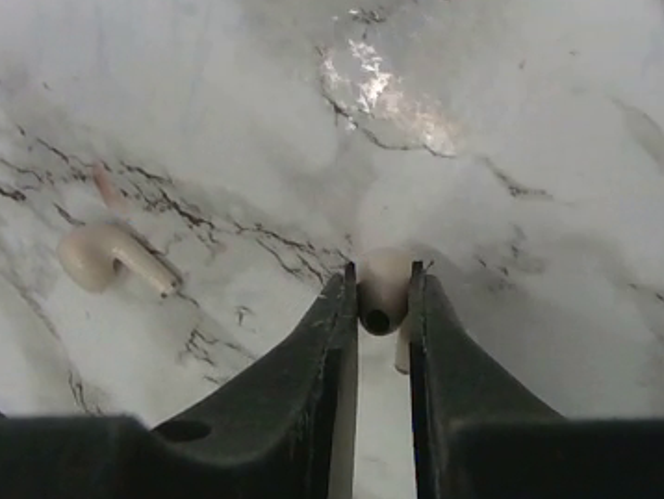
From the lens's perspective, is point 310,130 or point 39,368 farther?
point 39,368

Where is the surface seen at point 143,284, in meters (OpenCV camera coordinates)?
(-0.050, 0.009, 0.203)

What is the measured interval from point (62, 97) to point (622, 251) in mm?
143

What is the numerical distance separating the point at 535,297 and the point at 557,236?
15mm

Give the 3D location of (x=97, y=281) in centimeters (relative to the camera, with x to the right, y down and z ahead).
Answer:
(-6.0, 0.8, 19.8)

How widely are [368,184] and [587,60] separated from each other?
0.056 m

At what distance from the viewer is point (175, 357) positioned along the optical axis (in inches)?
8.12

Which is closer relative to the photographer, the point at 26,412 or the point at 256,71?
the point at 256,71

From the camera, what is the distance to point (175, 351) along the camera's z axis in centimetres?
20.6

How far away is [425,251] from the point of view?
0.167 m

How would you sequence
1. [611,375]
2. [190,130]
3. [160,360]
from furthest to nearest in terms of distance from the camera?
[160,360]
[190,130]
[611,375]

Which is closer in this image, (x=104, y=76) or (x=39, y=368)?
(x=104, y=76)

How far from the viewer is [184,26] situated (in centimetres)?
17.3

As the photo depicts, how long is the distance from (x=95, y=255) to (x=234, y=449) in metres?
0.135

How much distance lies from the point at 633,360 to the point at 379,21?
9.3cm

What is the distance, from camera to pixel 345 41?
6.24 inches

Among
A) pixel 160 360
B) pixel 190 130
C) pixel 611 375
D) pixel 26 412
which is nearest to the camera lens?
pixel 611 375

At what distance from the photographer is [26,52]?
0.193 meters

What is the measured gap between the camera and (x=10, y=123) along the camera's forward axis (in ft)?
0.664

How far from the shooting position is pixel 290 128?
17.1cm

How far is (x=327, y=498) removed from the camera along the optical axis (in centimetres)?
9.5

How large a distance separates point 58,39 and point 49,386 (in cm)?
10.3

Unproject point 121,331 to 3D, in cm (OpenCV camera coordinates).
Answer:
(-5.8, 2.2, 21.1)
